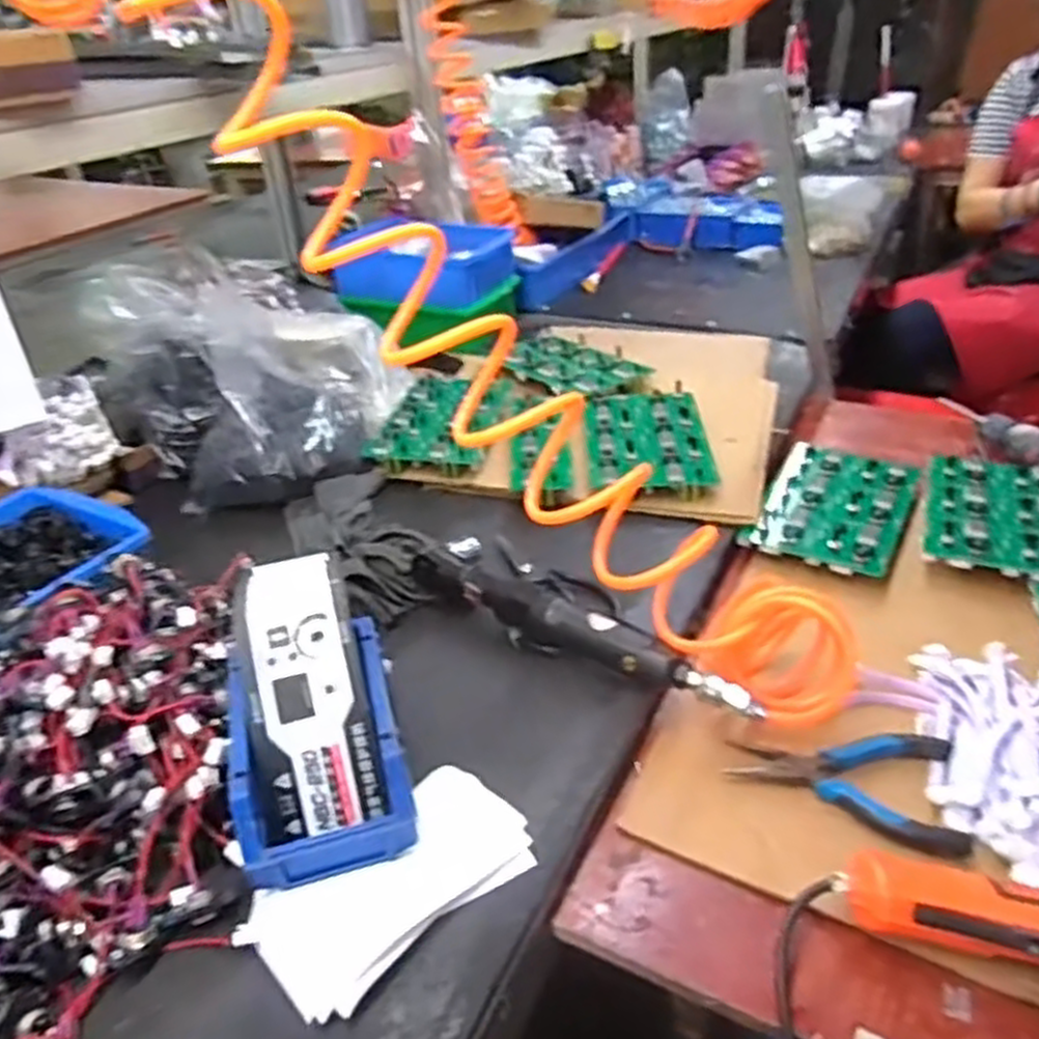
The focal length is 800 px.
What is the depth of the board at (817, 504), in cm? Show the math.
Edge pixels: (768, 491), (906, 528)
Real size across the line of sight ~ 14.2 cm
Size in pixels = sqrt((906 - 768)**2 + (528 - 491)**2) = 143 px
Depth = focal length * real size / size in pixels = 800 * 14.2 / 143 = 79.4 cm
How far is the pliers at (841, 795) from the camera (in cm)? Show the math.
Edge pixels: (729, 770), (973, 850)
Real size across the line of sight ~ 17.4 cm
Size in pixels = sqrt((973 - 729)**2 + (850 - 770)**2) = 257 px
Depth = focal length * real size / size in pixels = 800 * 17.4 / 257 = 54.2 cm
